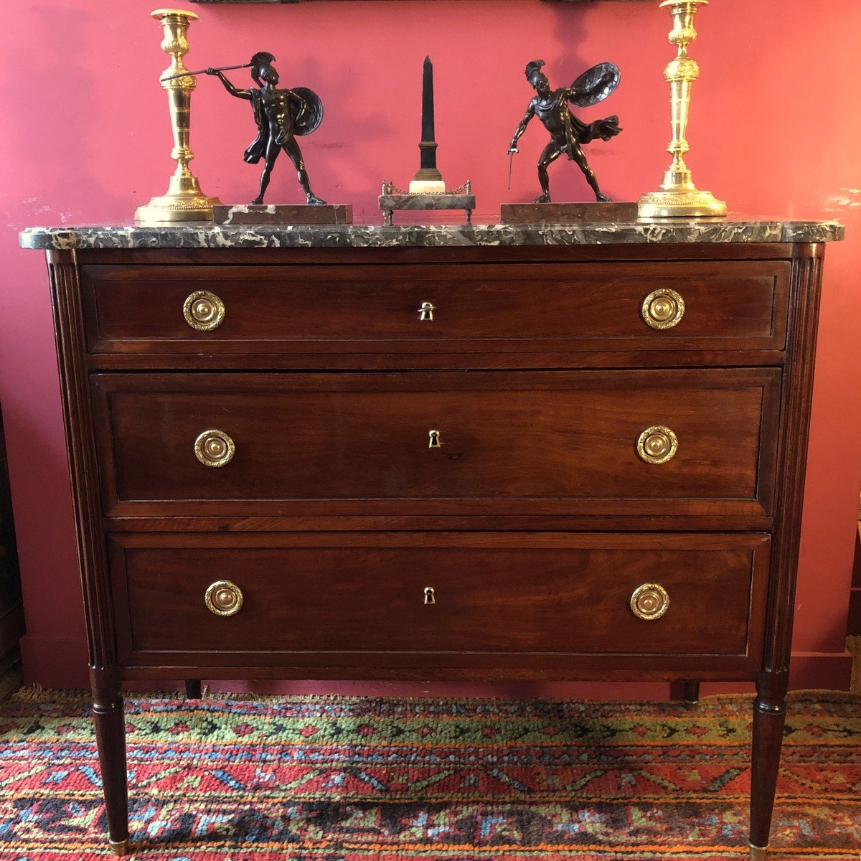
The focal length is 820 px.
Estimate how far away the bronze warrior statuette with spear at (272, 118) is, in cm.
142.8
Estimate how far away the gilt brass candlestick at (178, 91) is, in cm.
144.2
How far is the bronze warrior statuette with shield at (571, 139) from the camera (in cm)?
142.6
